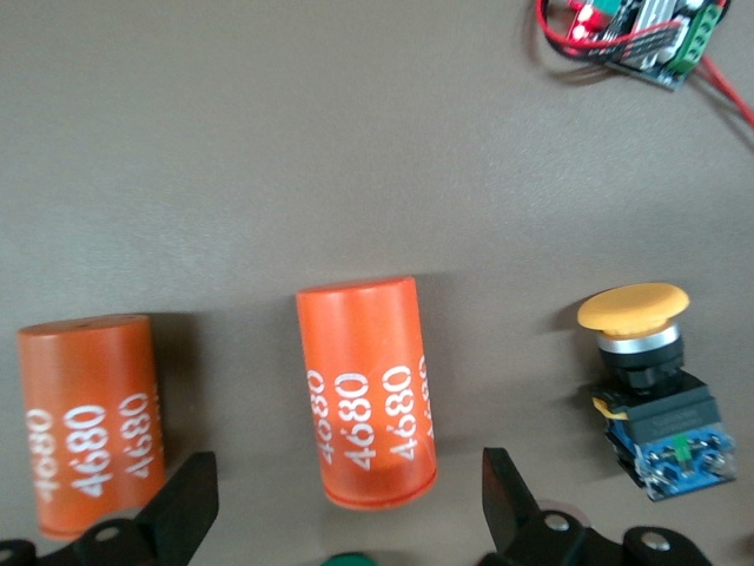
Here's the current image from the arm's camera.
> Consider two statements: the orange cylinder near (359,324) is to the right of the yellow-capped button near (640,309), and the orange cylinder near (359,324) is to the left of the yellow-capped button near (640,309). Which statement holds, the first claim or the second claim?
the second claim
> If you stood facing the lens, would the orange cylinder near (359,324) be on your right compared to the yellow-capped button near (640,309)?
yes
